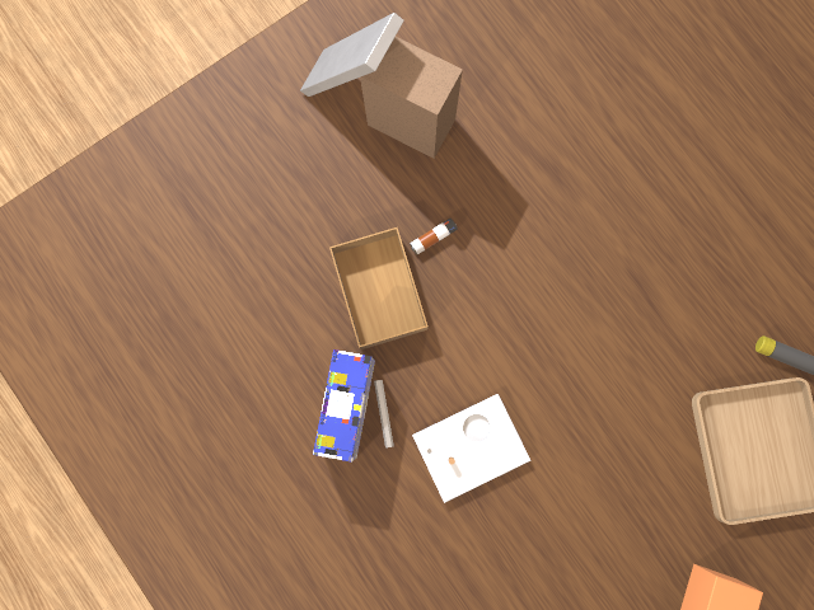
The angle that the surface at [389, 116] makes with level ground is 90 deg.
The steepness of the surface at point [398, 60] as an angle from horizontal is 0 deg.
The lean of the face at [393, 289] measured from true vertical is 90 deg.
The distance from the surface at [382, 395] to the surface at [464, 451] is 3.9 inches.
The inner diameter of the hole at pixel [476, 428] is 1.1 inches.
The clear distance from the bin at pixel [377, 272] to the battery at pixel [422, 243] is 0.3 inches.
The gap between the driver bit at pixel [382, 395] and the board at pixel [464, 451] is 0.8 inches.
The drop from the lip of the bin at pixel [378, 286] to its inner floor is 1.1 inches.
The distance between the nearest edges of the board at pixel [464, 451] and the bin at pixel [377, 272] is 3.5 inches.
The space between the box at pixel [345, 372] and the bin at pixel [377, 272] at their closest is 0.3 inches.
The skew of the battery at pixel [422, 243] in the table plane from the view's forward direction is 61 deg.
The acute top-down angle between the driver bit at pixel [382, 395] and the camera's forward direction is 6 deg.
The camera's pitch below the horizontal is 82 deg.
